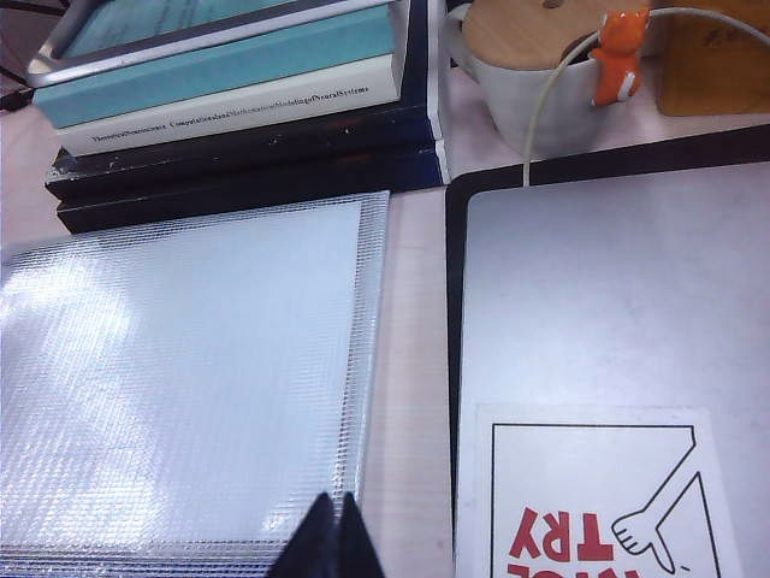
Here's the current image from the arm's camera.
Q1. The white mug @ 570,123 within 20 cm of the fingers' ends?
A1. No.

